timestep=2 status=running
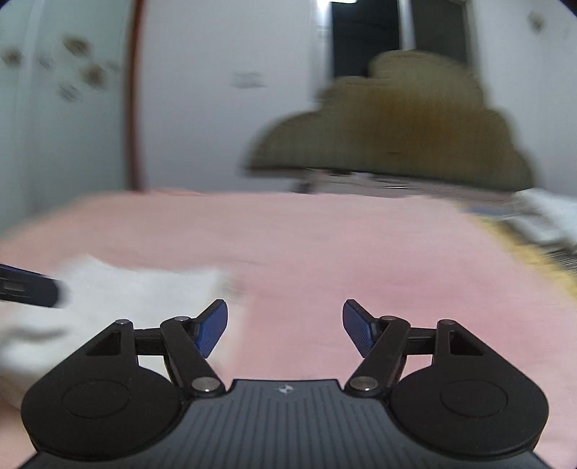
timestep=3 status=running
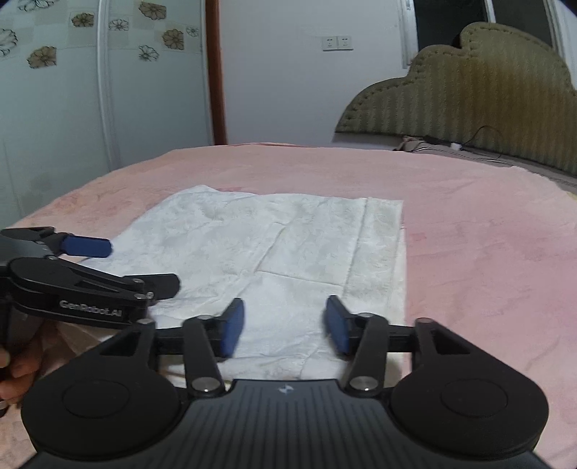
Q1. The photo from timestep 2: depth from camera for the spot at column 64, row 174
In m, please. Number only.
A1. 1.00

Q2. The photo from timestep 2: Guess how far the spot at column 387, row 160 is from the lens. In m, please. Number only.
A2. 1.52

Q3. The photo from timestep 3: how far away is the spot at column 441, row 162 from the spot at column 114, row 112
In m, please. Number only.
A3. 1.32

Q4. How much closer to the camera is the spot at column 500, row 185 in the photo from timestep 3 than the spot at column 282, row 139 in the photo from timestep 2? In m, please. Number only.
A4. 1.04

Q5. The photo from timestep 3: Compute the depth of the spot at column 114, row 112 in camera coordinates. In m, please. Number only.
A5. 0.95

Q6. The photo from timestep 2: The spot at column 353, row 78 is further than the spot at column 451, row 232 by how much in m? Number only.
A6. 0.75

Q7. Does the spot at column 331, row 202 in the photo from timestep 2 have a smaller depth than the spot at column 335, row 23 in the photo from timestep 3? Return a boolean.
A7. true

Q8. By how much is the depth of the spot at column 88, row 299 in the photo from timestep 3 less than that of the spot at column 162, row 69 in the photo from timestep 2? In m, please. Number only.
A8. 1.31

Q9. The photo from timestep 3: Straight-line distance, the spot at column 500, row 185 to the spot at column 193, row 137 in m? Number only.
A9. 1.63

